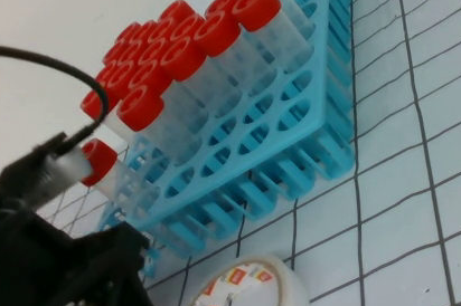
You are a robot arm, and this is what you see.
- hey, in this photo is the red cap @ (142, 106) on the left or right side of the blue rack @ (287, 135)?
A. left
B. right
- A
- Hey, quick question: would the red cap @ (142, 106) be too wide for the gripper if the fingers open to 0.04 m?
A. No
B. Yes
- A
